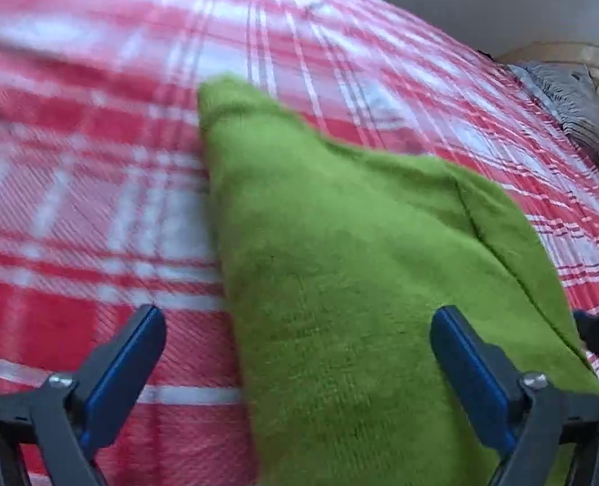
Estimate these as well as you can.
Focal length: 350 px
Is it the case that the point at (52, 163) lies farther from the camera than the point at (361, 97)? Format: JSON Answer: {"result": false}
Estimate, in the real 3D scene, the distance from the point at (210, 0) to the point at (52, 163). Report lengths in meters. Format: JSON Answer: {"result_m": 0.369}
Assess if the point at (274, 282) is at a larger distance from the camera than the point at (210, 0). Format: JSON Answer: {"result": false}
What depth does the camera see the point at (519, 218) at? Report lengths in meters. Format: JSON Answer: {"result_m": 0.229}
